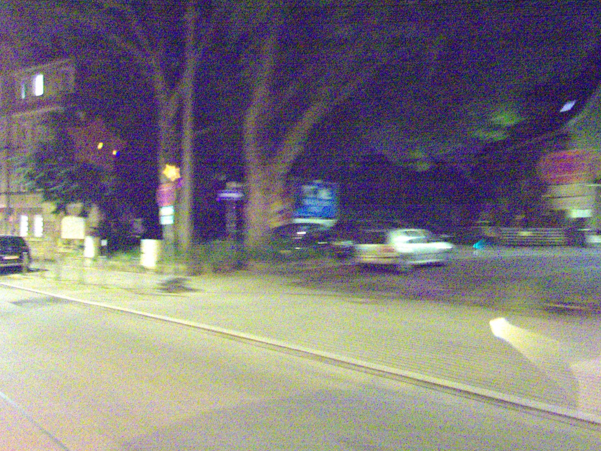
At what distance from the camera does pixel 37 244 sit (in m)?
27.0

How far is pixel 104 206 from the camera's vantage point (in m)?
23.0

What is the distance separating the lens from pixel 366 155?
22.8 meters

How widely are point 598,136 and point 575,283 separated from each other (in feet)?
63.2

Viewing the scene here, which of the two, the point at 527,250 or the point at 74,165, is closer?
the point at 74,165

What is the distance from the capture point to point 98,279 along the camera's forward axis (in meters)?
14.1

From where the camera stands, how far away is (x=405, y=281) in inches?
453

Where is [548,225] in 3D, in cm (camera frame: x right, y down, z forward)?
(1581, -3, 2642)

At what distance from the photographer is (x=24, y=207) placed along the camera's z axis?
2786 cm

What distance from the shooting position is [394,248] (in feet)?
41.7

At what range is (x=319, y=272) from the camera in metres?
13.7

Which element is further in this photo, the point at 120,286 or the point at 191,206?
the point at 191,206

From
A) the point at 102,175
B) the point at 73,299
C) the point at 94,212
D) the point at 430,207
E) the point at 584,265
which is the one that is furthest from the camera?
the point at 430,207

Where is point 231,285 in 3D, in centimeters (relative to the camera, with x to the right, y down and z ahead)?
(-196, 167, 1151)

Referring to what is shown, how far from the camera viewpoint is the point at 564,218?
981 inches

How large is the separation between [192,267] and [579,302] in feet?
36.3

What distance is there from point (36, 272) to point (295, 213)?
12200 mm

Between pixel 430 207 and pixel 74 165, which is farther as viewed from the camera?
pixel 430 207

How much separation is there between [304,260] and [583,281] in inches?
315

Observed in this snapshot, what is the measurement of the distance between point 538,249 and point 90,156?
22.7m

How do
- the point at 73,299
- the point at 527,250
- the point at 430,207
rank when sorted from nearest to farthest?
the point at 73,299 → the point at 527,250 → the point at 430,207

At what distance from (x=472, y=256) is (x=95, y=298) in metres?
15.4

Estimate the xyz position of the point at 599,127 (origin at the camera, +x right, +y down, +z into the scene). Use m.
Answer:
(17.45, -5.53, 24.34)
